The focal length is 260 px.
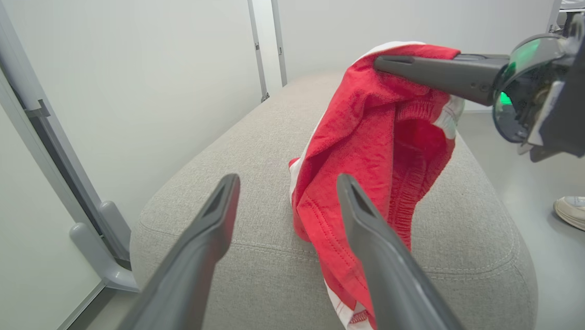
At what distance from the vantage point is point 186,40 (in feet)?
2.841

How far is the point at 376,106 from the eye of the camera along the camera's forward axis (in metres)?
0.186

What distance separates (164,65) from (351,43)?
34.90 inches

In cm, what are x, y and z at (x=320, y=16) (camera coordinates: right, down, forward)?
(13.8, -73.0, 122.9)

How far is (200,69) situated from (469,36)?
3.745ft

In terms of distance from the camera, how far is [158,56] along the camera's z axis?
75.3 centimetres

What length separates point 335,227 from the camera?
0.183 m

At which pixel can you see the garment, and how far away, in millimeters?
(378, 140), 184 millimeters

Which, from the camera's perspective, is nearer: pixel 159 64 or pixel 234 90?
pixel 159 64

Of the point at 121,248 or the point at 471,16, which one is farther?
the point at 471,16

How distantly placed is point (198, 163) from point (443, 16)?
1198mm

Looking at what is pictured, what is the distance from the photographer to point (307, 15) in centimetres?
125.1

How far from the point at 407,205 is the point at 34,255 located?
0.671 meters

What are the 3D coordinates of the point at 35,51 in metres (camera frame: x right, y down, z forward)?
(-0.494, -0.217, 0.461)

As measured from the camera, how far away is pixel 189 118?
89.8 cm

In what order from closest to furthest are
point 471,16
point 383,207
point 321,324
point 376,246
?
point 376,246, point 383,207, point 321,324, point 471,16

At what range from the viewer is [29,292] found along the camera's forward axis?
46.1cm

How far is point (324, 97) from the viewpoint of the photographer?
0.711m
